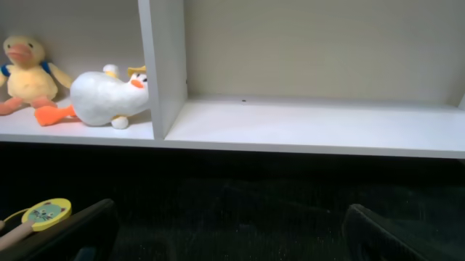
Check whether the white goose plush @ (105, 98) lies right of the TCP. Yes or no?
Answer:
No.
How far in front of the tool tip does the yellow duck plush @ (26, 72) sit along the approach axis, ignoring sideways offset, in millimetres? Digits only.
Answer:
297
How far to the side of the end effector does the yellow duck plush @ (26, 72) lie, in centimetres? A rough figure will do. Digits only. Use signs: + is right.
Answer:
-33
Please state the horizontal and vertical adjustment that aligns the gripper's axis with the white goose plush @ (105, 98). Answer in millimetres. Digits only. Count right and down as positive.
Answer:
(-174, 37)
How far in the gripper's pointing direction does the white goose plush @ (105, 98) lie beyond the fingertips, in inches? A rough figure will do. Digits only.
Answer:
9
